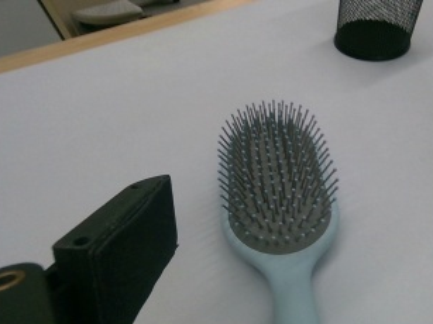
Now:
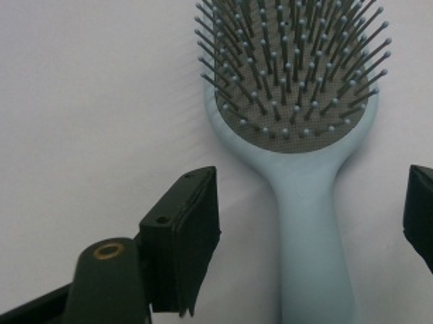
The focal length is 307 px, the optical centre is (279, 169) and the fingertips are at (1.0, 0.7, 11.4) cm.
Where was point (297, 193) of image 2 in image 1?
[286, 283]
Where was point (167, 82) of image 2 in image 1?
[195, 210]
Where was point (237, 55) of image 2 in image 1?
[243, 191]
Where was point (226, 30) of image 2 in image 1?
[237, 177]
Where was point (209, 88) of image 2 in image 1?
[225, 212]
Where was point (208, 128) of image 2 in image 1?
[222, 240]
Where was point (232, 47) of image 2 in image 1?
[240, 187]
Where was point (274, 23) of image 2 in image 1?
[266, 172]
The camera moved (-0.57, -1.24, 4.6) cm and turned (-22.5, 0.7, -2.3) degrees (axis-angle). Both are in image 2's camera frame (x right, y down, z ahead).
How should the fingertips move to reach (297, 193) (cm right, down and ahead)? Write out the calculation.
Match in image 1: (286, 283)
Lens distortion: small
Corrected for the turn = (286, 283) rotated by (22.5, -0.7, 2.3) degrees = (280, 158)
Parallax in y = 158 - 193 = -35 px
Pixels from centre = 158 - 169 = -11 px
Depth = (focal length * move down - pixels from centre * move ahead) / parallax = (307 * (-1.24) - (-11) * 4.6) / (-35) = (-380.68 - (-50.6)) / (-35) = -330.08 / (-35) = 9.4 cm
Right of the camera = (x - centre x) * depth / focal length = (297 - 279) * 9.4 / 307 = 0.6 cm
Down from the camera = (y - centre y) * depth / focal length = (193 - 169) * 9.4 / 307 = 0.7 cm
From the fingertips = (right, down, depth) - fingertips = (0.6, 0.7, 9.4) - (1.0, 0.7, 11.4) = (-0.4, 0.0, -2.0) cm
Between the fingers? yes
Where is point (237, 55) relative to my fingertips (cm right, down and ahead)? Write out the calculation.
Match in image 1: (243, 191)
Lens distortion: small
Corrected for the turn = (243, 191) rotated by (22.5, -0.7, 2.3) degrees = (239, 65)
Parallax in y = 65 - 55 = 10 px
Pixels from centre = 65 - 169 = -104 px
Depth = (focal length * move down - pixels from centre * move ahead) / parallax = (307 * (-1.24) - (-104) * 4.6) / 10 = (-380.68 - (-478.4)) / 10 = 97.72 / 10 = 9.8 cm
Right of the camera = (x - centre x) * depth / focal length = (237 - 279) * 9.8 / 307 = -1.3 cm
Down from the camera = (y - centre y) * depth / focal length = (55 - 169) * 9.8 / 307 = -3.6 cm
From the fingertips = (right, down, depth) - fingertips = (-1.3, -3.6, 9.8) - (1.0, 0.7, 11.4) = (-2.3, -4.3, -1.6) cm
Between the fingers? no
